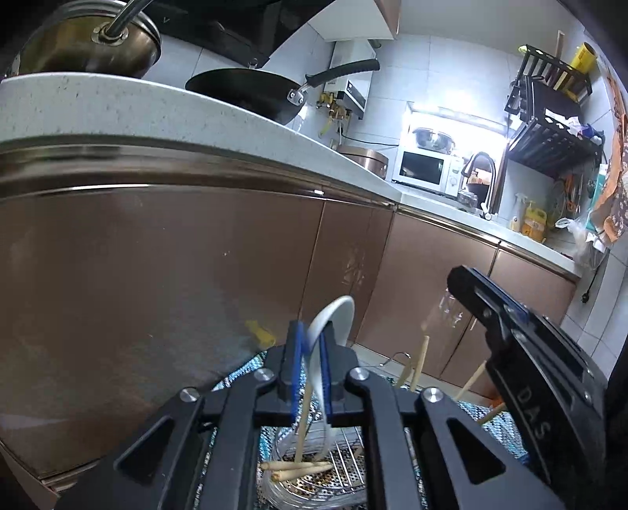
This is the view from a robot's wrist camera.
**Which is farther from the spot the photo was taken from, point [277, 372] or point [293, 91]?**
point [293, 91]

**is point [126, 263] behind point [160, 253] depth-wise
(Y/N)**
N

**Please tell me the depth of point [410, 339] as seen from the camera. Give it in centimeters. No need to be exact.**
96

